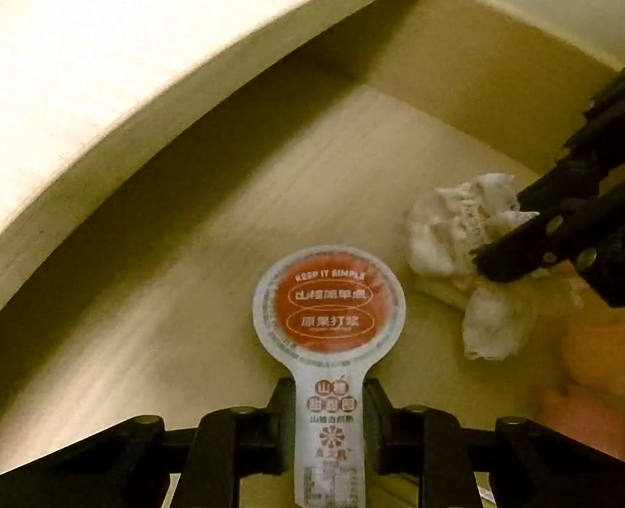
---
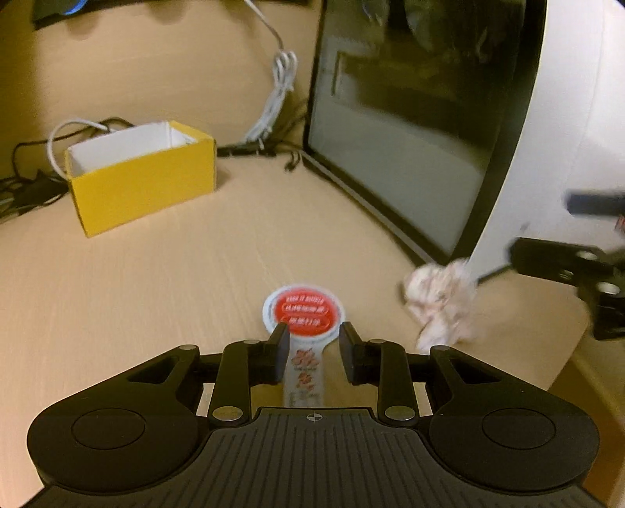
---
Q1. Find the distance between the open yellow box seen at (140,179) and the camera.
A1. The depth is 27.3 centimeters.

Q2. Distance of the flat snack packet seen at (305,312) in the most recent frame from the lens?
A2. 21.8 centimeters.

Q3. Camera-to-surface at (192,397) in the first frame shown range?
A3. It's about 18.4 centimeters away.

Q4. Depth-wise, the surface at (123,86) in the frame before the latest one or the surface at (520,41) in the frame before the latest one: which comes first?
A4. The surface at (123,86) in the frame before the latest one, it seems.

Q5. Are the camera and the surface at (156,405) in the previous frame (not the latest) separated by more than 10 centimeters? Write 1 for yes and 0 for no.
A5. 1

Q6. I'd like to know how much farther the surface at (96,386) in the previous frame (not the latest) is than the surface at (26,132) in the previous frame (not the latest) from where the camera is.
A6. Estimated 6.3 centimeters.

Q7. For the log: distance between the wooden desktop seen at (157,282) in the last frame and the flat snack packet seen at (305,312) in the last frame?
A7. Roughly 13.4 centimeters in a straight line.

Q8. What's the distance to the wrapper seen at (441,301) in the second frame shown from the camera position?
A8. About 22.0 centimeters from the camera.

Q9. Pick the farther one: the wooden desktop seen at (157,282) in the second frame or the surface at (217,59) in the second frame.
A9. The surface at (217,59) in the second frame lies farther out.

